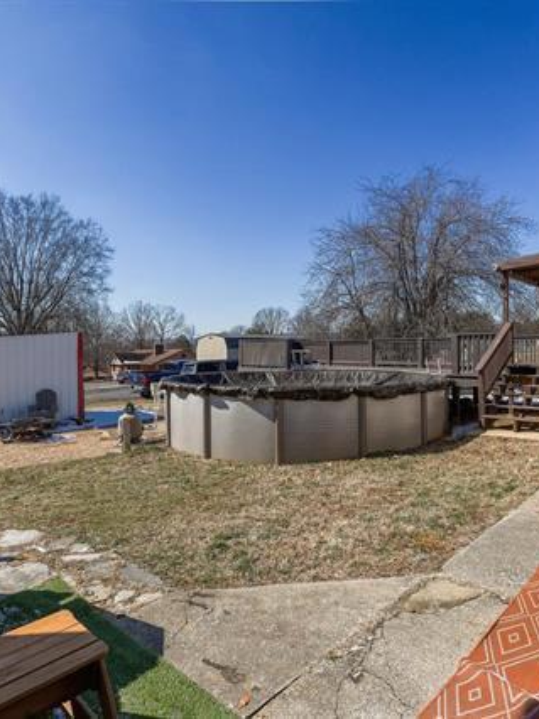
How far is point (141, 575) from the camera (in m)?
3.699
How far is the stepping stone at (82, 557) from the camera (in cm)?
412.7
